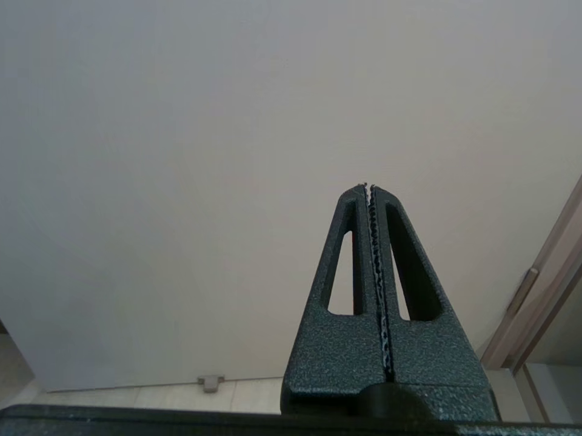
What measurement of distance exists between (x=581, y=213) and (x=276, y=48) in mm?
529

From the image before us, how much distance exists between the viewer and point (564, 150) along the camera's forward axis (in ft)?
1.702

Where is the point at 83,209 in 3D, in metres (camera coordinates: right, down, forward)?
(-0.309, -0.012, 0.608)

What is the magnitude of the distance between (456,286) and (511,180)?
9.50 inches

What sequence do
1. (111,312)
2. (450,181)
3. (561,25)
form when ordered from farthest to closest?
1. (111,312)
2. (450,181)
3. (561,25)

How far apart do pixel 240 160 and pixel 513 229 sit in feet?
1.498

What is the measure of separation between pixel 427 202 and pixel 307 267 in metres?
0.231

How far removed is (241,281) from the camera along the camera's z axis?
0.698m

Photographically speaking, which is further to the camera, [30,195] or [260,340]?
[260,340]

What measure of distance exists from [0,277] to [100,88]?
16.49 inches

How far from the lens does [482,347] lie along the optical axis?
84.0cm

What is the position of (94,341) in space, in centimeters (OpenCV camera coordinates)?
(-38.9, 24.6, 80.1)

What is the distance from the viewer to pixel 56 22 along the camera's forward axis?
1.496 feet

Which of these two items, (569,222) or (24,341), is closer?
(569,222)

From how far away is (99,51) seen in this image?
472 mm

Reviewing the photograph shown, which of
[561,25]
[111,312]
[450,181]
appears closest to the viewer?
[561,25]

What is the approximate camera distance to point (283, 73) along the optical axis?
0.476 m

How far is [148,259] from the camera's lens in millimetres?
668

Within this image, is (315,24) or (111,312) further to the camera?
(111,312)

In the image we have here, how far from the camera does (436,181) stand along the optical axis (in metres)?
0.562

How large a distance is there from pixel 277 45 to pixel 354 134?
149mm

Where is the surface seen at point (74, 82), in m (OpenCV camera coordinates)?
(-0.263, -0.165, 0.495)

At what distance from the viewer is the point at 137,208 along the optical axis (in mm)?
605
